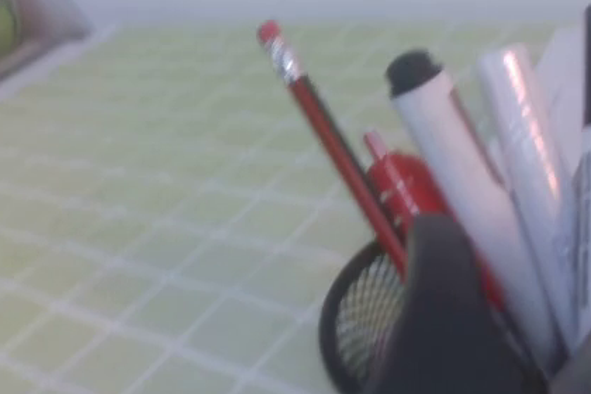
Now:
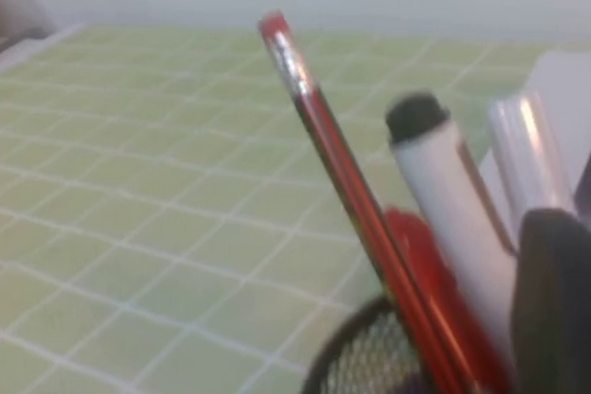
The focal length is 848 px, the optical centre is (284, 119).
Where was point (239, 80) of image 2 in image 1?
[269, 70]
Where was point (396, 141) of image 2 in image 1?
[395, 94]
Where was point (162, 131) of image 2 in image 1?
[197, 120]
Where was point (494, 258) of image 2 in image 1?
[487, 191]
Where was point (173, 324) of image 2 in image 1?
[213, 290]
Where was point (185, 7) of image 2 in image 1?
[215, 4]
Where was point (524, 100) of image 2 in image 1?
[508, 53]
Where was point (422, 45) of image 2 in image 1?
[444, 29]
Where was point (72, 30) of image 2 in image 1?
[109, 31]
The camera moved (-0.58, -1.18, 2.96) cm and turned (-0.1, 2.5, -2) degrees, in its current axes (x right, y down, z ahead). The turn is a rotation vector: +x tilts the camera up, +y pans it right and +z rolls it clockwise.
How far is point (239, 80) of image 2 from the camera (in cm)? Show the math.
Same point in image 1: (269, 70)
Lens distortion: small
Corrected for the turn = (269, 70) rotated by (0.1, -2.5, 2) degrees = (234, 67)
Disparity in y = 67 - 80 = -13 px
Pixels from centre = 67 - 119 = -52 px
Depth = (focal length × move down - pixels from centre × move ahead) / disparity = (848 × (-1.18) - (-52) × 2.96) / (-13) = (-1000.64 - (-153.92)) / (-13) = -846.72 / (-13) = 65.1 cm
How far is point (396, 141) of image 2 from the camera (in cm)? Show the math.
Same point in image 1: (395, 94)
Lens distortion: small
Corrected for the turn = (395, 94) rotated by (0.1, -2.5, 2) degrees = (358, 96)
Disparity in y = 96 - 141 = -45 px
Pixels from centre = 96 - 119 = -23 px
Depth = (focal length × move down - pixels from centre × move ahead) / disparity = (848 × (-1.18) - (-23) × 2.96) / (-45) = (-1000.64 - (-68.08)) / (-45) = -932.56 / (-45) = 20.7 cm
